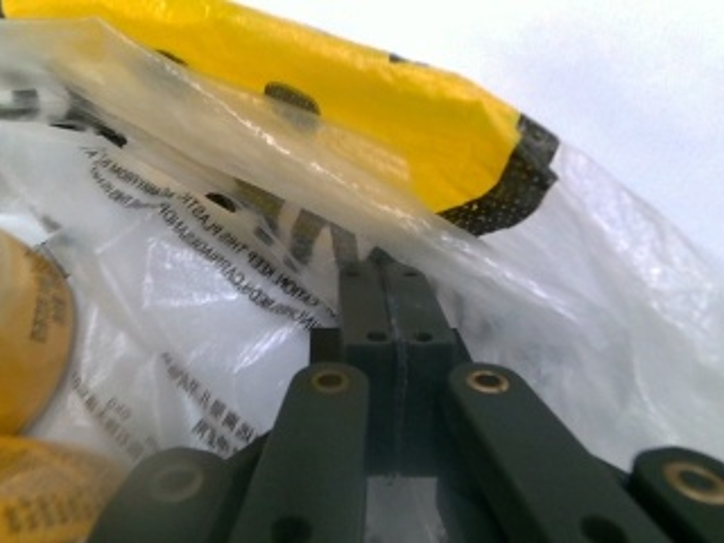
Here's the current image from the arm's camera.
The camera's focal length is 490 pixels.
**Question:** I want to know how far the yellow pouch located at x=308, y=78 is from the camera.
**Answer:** 12.1 centimetres

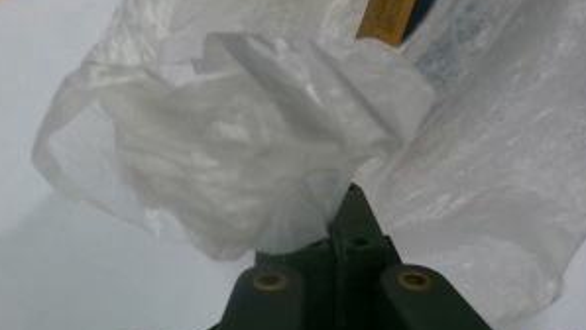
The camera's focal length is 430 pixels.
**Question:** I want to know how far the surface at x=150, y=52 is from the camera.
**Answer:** 13.2 centimetres

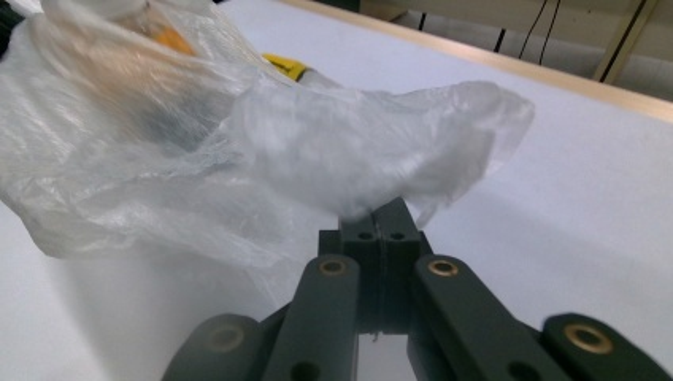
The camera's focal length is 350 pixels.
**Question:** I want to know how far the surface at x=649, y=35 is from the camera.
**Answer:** 112.3 centimetres

